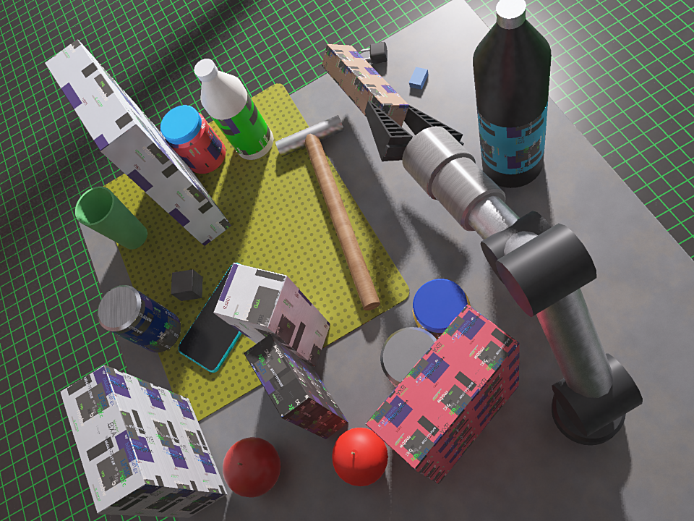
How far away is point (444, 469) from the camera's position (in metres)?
0.757

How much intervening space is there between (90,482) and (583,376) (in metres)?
0.527

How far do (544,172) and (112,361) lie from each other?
4.113 ft

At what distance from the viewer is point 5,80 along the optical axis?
2.219 m

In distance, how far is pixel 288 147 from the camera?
1018mm

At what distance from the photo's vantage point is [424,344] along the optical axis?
2.477 feet

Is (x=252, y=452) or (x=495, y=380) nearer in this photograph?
(x=495, y=380)

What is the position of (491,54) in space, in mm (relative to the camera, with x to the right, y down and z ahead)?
(160, -228, 706)

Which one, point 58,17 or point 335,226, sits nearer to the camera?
point 335,226

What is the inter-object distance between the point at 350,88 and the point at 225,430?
0.524 meters

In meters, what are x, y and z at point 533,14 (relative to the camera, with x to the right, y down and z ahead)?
(0.524, -0.690, 1.791)

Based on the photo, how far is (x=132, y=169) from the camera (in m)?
0.807

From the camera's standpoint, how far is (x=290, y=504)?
82.9 cm

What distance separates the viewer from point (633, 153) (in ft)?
5.126

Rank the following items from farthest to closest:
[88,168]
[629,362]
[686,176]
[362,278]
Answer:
[88,168] → [686,176] → [362,278] → [629,362]

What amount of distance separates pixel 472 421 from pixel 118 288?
1.648ft

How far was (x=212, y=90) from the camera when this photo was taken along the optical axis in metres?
0.912

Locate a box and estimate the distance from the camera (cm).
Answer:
[362, 82], 91.3 cm
